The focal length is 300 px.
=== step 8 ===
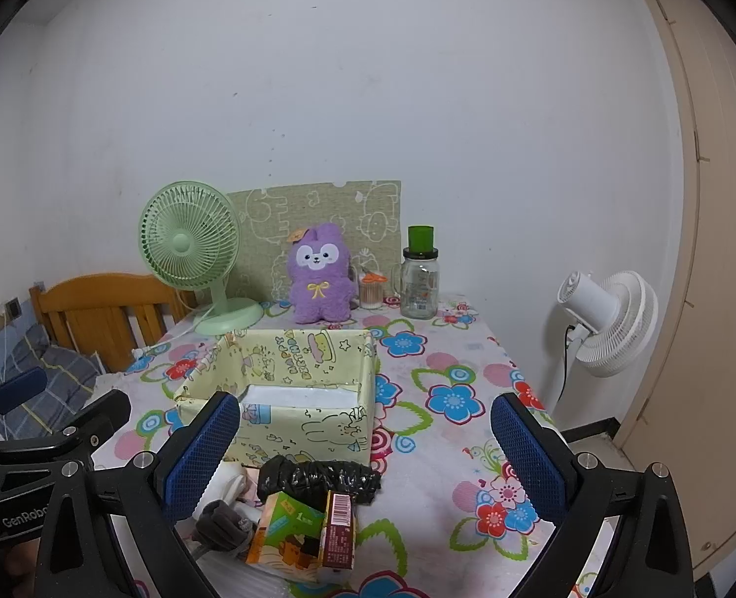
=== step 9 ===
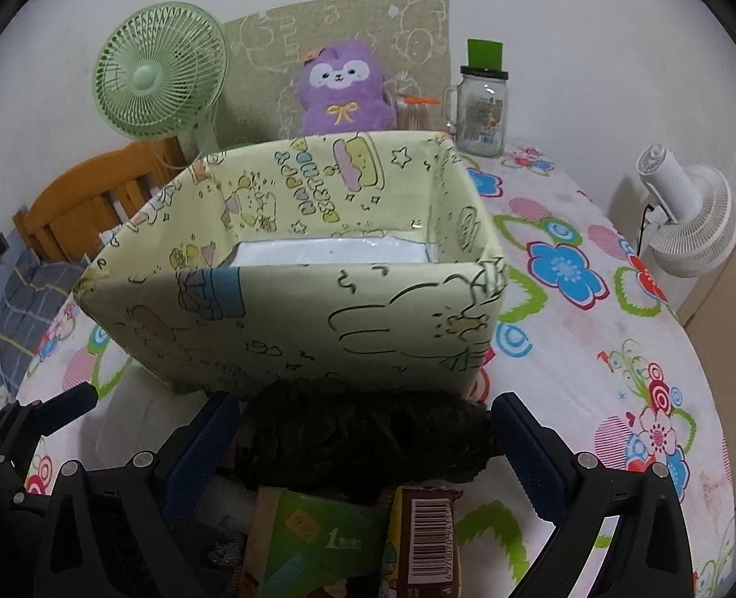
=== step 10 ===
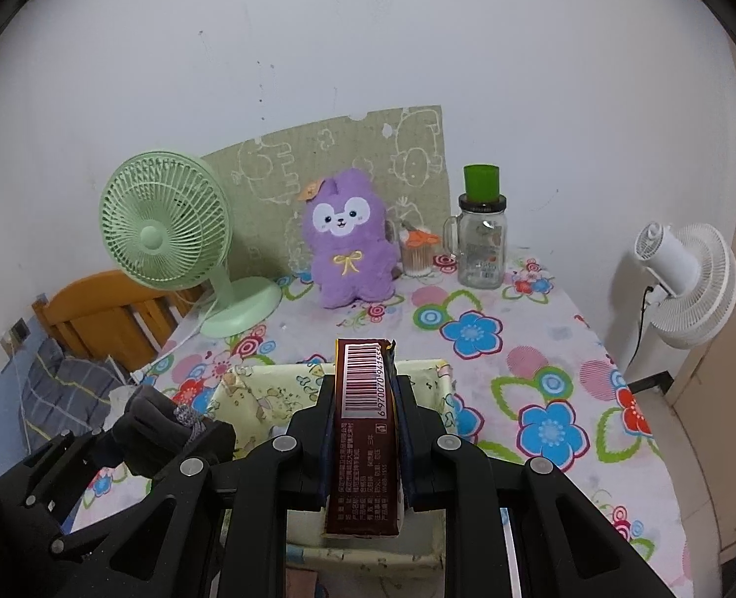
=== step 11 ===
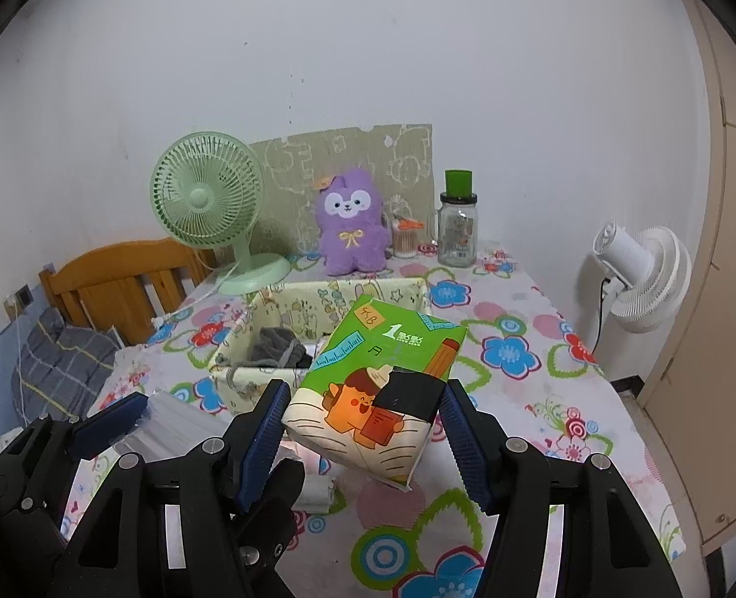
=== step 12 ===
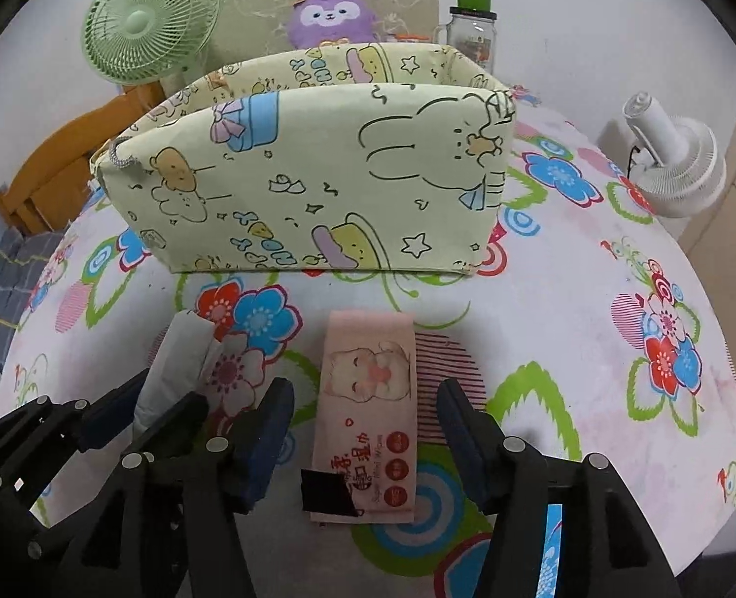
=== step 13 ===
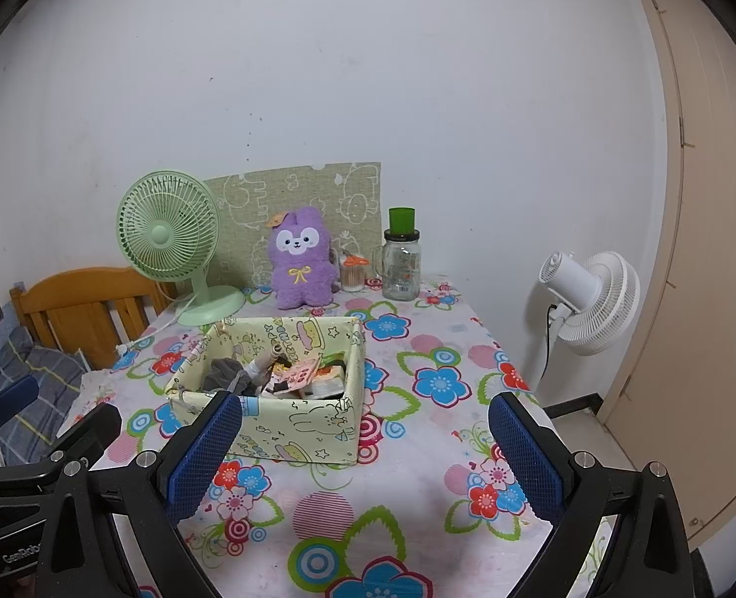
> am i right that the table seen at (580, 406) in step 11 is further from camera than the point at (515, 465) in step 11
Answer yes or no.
yes
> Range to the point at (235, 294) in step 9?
0.090 meters
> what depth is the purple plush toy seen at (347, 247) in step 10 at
0.446 meters
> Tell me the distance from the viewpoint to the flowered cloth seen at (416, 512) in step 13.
0.231 meters
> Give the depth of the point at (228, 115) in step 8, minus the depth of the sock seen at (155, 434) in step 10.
0.481 meters
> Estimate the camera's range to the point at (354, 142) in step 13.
0.614 meters
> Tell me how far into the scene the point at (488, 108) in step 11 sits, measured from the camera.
0.534 meters
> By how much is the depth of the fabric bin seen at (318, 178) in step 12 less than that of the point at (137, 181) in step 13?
0.285 meters
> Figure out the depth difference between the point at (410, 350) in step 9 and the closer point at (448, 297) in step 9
0.021 meters
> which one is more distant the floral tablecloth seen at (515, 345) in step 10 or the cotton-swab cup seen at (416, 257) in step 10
the cotton-swab cup
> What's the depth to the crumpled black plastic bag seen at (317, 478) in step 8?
0.237 meters
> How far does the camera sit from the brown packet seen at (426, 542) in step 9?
0.070 meters
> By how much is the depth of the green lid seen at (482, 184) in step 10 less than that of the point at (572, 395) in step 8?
0.541 meters
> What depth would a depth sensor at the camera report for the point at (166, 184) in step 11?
0.413 meters
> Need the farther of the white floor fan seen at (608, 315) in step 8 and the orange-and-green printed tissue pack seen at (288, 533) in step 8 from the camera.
the white floor fan
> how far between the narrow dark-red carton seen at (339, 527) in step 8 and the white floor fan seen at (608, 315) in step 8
0.724 meters
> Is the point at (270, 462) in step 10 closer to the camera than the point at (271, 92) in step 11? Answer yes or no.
yes
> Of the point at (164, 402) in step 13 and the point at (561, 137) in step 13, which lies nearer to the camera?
the point at (164, 402) in step 13
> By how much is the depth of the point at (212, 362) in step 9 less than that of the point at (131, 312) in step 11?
0.653 meters
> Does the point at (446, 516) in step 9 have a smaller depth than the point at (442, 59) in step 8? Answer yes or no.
yes
